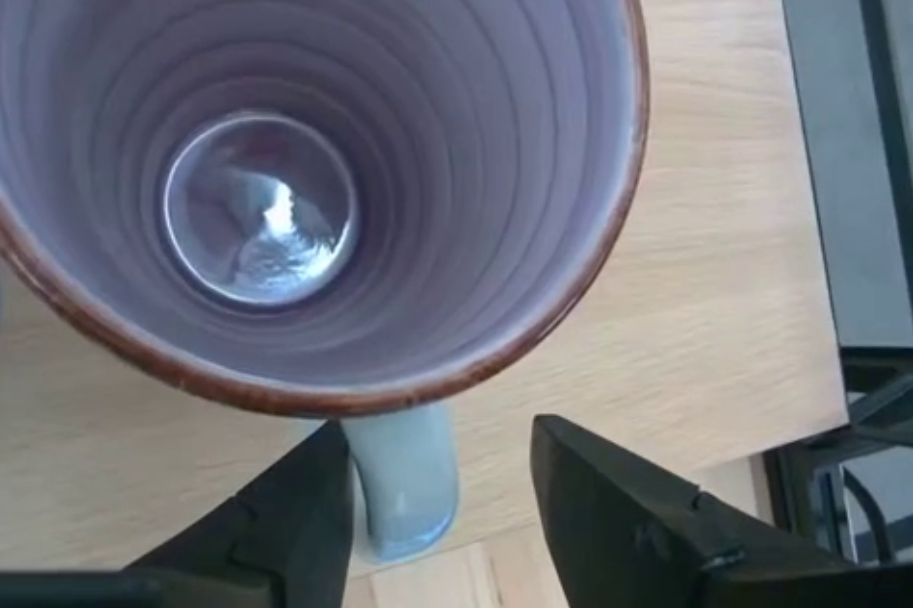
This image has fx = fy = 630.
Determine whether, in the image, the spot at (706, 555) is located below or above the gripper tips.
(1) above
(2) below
(2) below
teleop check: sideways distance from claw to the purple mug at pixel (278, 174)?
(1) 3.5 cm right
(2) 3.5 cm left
(2) 3.5 cm left
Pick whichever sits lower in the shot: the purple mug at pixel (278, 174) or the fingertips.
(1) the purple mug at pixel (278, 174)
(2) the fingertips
(2) the fingertips
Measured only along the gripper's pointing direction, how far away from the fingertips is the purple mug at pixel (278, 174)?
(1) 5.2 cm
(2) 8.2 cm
(1) 5.2 cm
